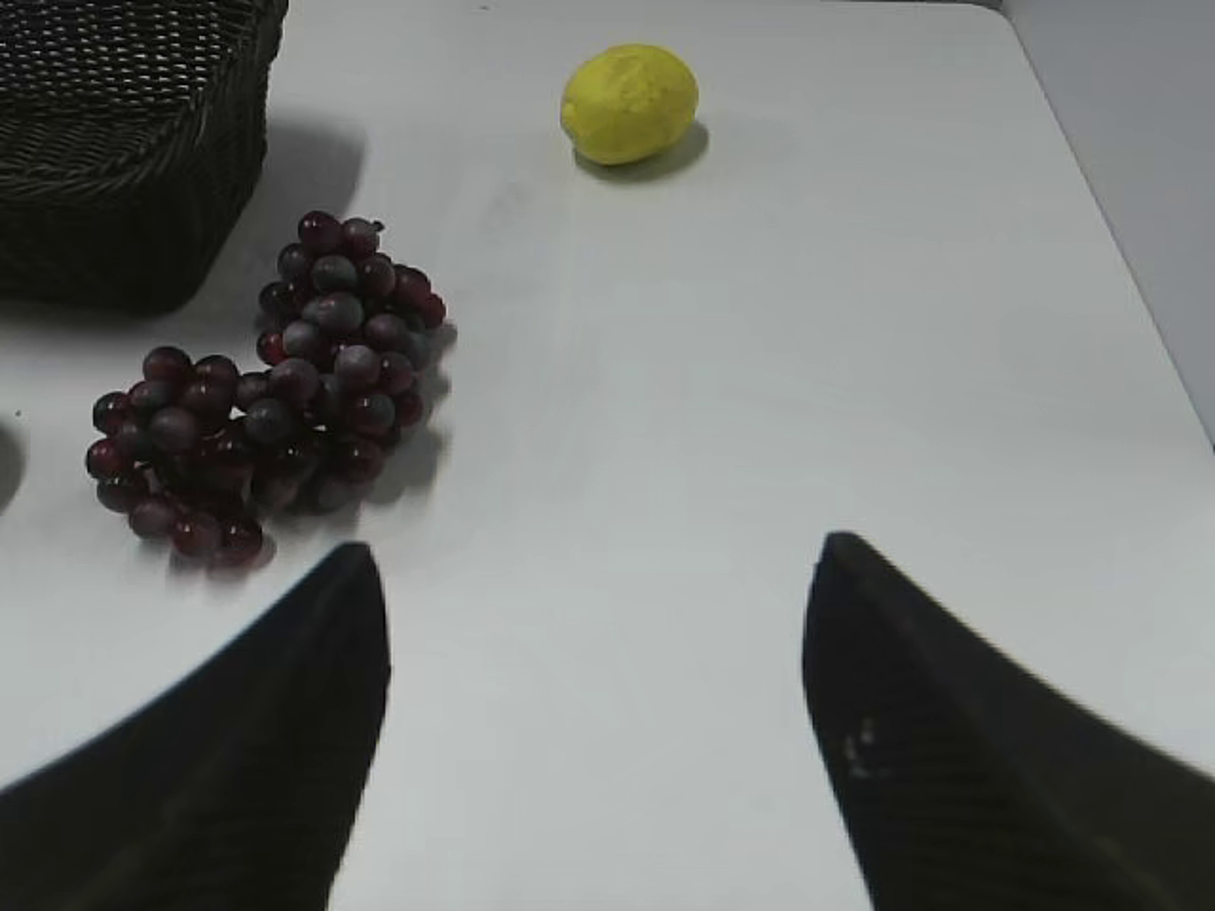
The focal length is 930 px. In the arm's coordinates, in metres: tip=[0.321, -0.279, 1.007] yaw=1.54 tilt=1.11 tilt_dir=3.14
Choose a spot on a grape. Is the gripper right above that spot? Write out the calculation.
Grape: pixel (264, 391)
Going straight down, the gripper lands: below the picture
Offset right in the picture ≈ -0.142 m
Offset up in the picture ≈ 0.196 m
Picture right, in the arm's axes = (cos(yaw), sin(yaw)) = (cos(1.54), sin(1.54)) = (0.031, 1.000)
Picture up, in the arm's axes = (-sin(yaw), cos(yaw)) = (-1.000, 0.031)
Move = offset right × picture right + offset up × picture up = -0.142 × (0.031, 1.000) + 0.196 × (-1.000, 0.031) = (-0.200, -0.136) m
Goal = tip + move = (0.321, -0.279) + (-0.200, -0.136) = (0.121, -0.415) m
Distance to move = √((-0.200)² + (-0.136)²) = 0.242 m
Lined up (within 0.02 m)? 0.242 ≥ 0.02, so no
